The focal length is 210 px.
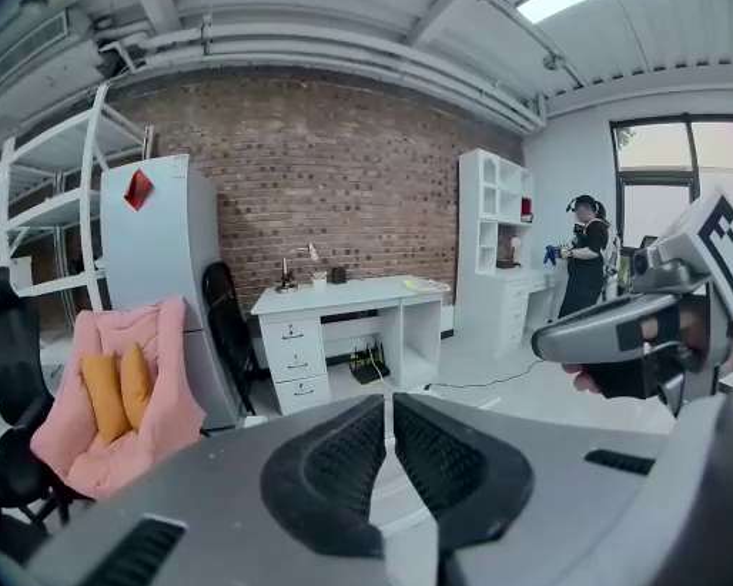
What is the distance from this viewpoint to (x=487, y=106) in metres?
1.597

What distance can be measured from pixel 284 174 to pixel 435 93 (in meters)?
1.646

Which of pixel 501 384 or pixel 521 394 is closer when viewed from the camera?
pixel 521 394

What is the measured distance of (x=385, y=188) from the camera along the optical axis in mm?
1694

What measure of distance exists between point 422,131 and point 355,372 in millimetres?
2241

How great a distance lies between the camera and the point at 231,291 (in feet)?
4.598

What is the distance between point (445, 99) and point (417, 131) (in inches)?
22.57

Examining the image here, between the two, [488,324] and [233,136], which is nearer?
[233,136]

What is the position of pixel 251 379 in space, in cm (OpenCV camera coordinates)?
(-94.7, 71.5, 161.2)

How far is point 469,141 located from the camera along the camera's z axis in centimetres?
182.5

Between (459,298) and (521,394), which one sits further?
(459,298)

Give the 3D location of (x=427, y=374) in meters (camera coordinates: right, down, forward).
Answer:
(0.457, 0.631, 1.552)

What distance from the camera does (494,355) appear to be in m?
1.695

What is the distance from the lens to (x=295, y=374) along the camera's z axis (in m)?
1.231

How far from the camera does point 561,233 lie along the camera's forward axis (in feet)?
6.056

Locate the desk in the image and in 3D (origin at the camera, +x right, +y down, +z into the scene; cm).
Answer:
(350, 300), at (-9.6, 4.2, 124.5)

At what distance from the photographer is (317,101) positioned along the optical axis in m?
1.339

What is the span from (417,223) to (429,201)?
254 mm
